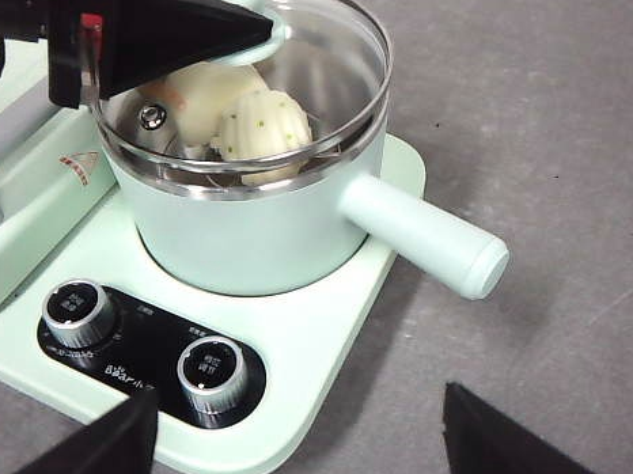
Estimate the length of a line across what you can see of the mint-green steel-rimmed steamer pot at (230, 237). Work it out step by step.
Physical span ~ 14.6 cm
Opposite edges: (157, 260), (384, 133)
Span in the image = sqrt((384 - 157)**2 + (260 - 133)**2) = 260 px
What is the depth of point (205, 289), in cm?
35.3
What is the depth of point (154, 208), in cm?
30.8
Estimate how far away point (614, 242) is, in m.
0.429
